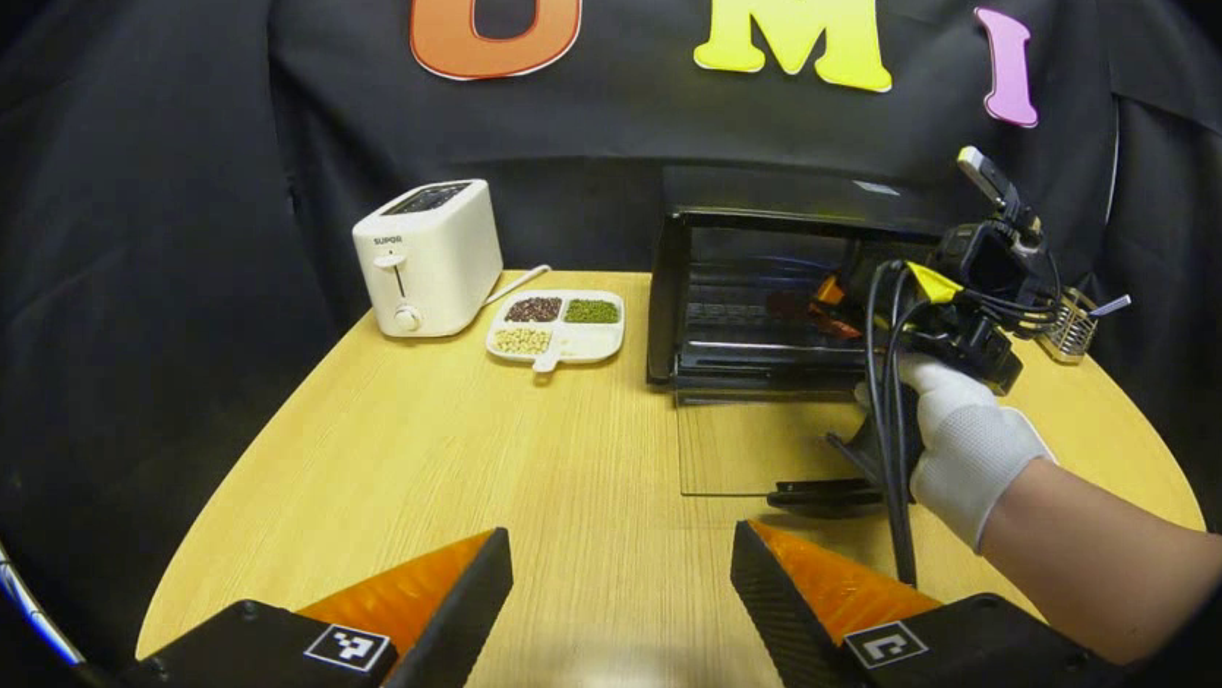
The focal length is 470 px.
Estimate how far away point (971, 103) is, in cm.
53.5
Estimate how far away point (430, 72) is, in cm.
53.0
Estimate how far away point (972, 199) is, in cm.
63.5
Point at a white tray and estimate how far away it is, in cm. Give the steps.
Location: (581, 343)
Opposite edges: (489, 331), (624, 331)
Size in the image = 624 − 489 = 135 px
Physical size ≈ 15.1 cm
Distance from the camera = focal length × physical size / size in the image = 470 × 15.1 / 135 = 52.6 cm
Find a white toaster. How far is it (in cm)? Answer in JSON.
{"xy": [426, 240], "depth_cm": 43.6}
